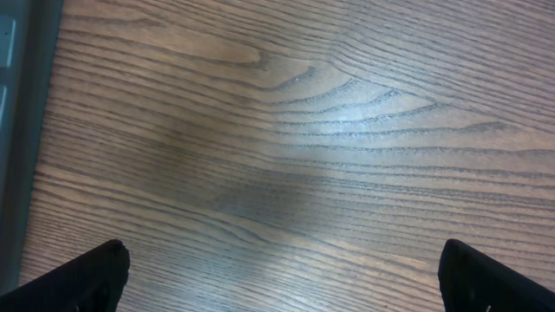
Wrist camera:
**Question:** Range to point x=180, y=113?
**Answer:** Estimated at 204mm.

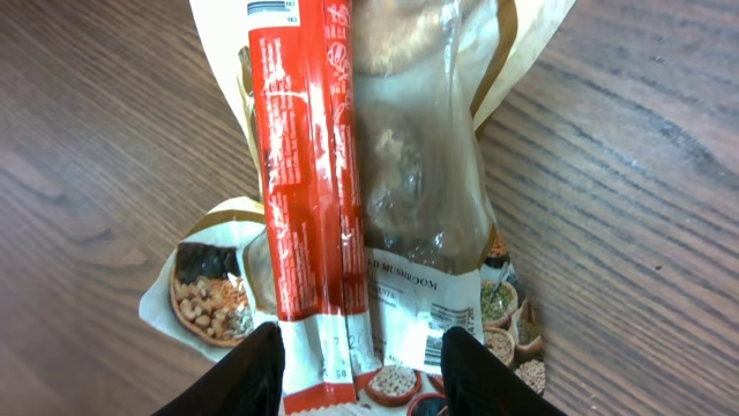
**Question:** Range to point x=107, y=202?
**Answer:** Estimated at 198mm.

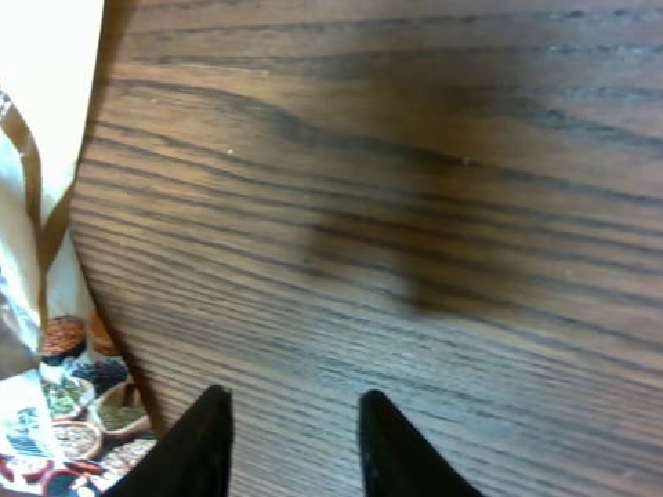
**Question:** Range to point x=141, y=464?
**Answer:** Estimated at 60mm.

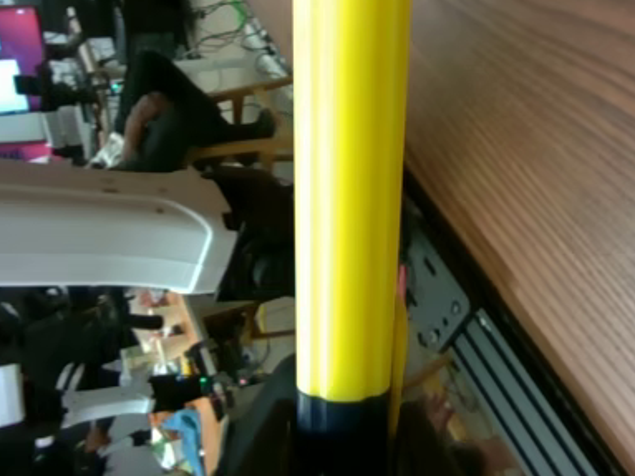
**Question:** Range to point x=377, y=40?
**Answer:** Estimated at 61mm.

